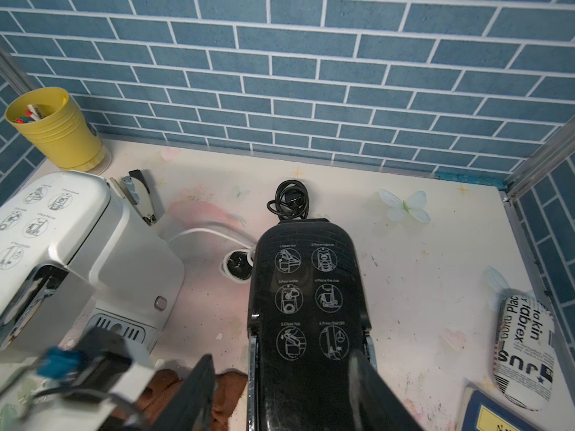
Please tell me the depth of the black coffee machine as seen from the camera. approximately 8.0 inches
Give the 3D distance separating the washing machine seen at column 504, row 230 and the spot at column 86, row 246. no washing machine in this image
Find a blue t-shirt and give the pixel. no blue t-shirt in this image
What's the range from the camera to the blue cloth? blue cloth not found
